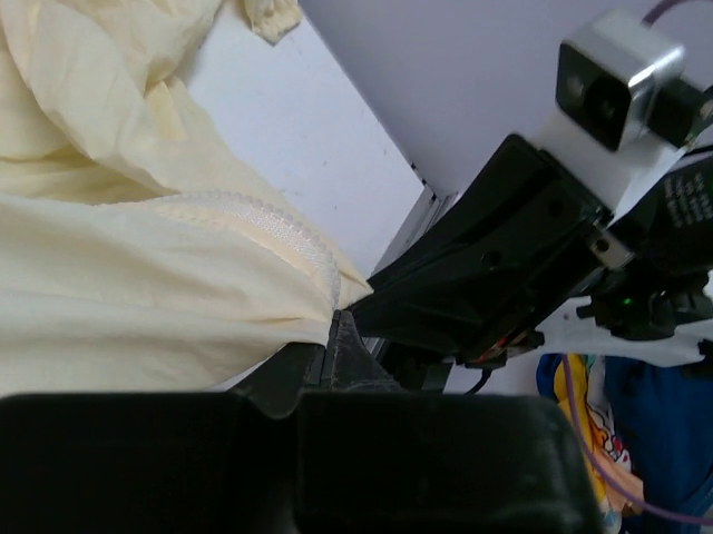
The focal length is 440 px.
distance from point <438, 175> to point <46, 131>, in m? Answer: My estimate is 0.539 m.
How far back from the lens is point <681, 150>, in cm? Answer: Maybe 17.7 cm.
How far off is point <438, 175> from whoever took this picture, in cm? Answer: Estimated at 69.4 cm.
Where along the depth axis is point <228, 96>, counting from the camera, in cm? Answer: I'd estimate 43.9 cm.
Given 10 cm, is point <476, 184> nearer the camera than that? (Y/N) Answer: N.
